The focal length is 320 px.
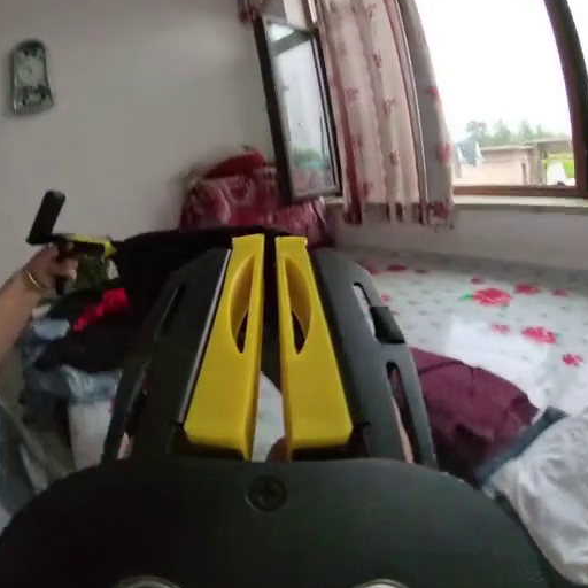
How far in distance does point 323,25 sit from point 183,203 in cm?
203.9

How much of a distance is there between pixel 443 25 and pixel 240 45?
6.452 ft

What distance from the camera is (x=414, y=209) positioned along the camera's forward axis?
235.9cm

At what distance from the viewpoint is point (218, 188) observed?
2.471m

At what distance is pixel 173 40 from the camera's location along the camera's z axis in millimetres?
2231

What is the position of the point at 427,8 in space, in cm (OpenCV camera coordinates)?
(115.9, -215.3, 180.2)

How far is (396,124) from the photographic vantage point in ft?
7.017

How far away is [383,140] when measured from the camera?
228.3 centimetres

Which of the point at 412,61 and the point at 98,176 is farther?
the point at 98,176

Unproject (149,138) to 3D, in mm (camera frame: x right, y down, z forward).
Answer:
(-1246, -1342, 2410)

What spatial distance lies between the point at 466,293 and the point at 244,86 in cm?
271.4

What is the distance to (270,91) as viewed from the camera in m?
2.451

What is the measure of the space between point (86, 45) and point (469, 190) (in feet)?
11.122

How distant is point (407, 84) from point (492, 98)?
0.689 metres

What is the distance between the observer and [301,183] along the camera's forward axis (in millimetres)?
2872

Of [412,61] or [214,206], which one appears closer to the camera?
[412,61]

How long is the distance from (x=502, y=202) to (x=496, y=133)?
59.0 centimetres

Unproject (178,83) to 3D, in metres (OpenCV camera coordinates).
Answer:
(-1.015, -1.895, 2.389)

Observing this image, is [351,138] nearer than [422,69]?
No

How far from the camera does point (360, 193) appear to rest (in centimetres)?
266.3

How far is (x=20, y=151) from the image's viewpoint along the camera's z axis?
1.786 m
